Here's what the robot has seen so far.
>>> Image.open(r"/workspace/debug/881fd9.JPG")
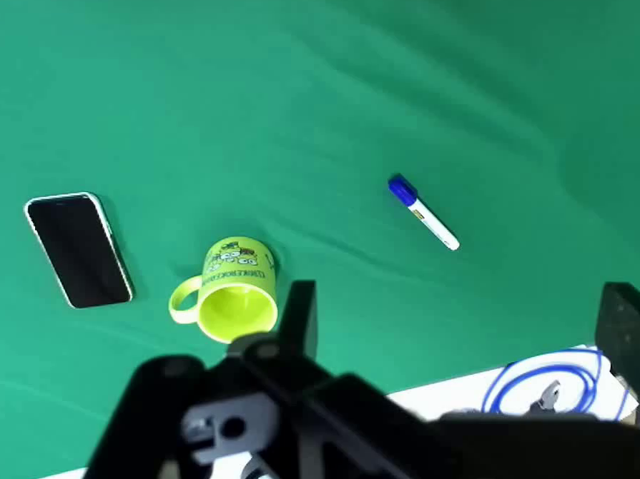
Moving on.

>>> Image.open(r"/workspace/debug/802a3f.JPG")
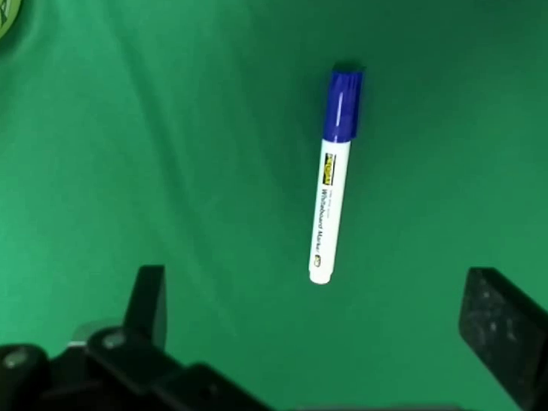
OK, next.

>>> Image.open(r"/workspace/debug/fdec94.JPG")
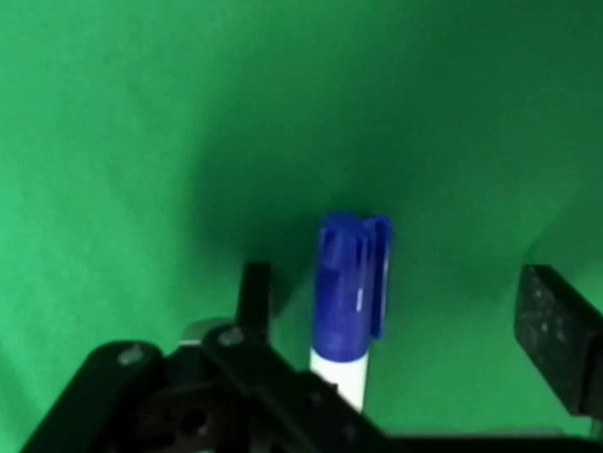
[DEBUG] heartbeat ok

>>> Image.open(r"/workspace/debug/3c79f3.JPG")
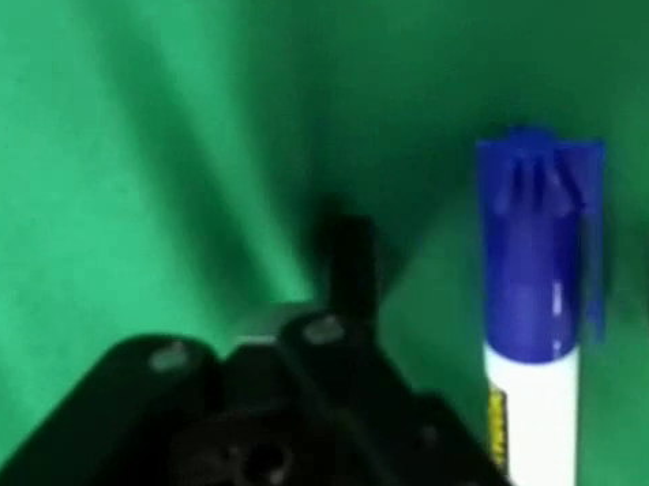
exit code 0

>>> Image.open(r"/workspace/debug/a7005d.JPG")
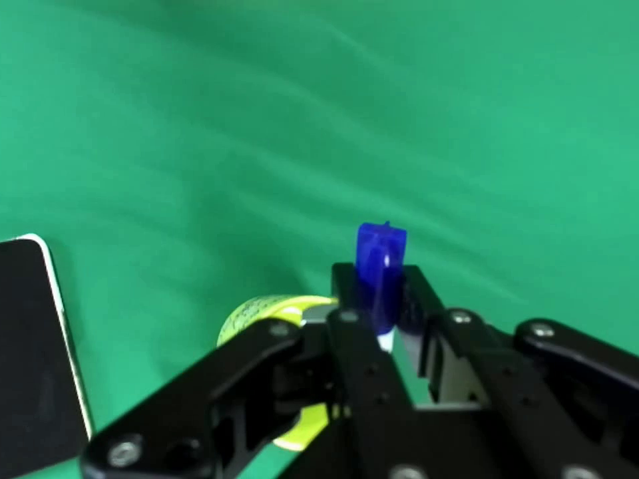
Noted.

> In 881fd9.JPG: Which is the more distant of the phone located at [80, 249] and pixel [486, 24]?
phone located at [80, 249]
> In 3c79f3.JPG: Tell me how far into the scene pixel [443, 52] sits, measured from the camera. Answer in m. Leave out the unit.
0.151
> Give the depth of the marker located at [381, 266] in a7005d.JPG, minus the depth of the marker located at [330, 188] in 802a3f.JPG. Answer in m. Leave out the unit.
-0.169
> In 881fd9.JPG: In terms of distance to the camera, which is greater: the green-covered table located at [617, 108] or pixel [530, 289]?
pixel [530, 289]
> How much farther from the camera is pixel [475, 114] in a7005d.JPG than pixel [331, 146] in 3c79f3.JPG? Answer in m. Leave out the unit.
0.284
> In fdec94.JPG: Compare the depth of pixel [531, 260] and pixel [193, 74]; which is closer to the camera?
pixel [193, 74]
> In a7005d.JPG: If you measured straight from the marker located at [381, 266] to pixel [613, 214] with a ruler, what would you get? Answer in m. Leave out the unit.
0.422
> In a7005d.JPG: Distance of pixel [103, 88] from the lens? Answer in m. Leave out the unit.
0.340
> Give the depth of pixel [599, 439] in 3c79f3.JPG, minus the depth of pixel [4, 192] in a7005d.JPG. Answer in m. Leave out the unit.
-0.117
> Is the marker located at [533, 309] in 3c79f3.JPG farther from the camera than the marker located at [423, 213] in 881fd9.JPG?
No.
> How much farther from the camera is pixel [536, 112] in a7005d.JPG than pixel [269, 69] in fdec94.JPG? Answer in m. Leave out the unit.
0.326
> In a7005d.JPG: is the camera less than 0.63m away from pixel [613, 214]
Yes.
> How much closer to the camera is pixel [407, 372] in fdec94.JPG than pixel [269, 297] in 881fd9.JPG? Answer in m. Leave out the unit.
0.384
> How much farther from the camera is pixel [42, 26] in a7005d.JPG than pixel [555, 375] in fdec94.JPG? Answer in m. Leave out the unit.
0.184
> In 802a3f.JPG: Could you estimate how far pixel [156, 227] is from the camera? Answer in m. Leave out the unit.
0.343
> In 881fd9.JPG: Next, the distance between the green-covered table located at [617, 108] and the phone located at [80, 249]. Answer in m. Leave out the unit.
0.647
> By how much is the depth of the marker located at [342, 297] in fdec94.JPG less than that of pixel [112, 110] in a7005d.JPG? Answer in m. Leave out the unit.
0.184
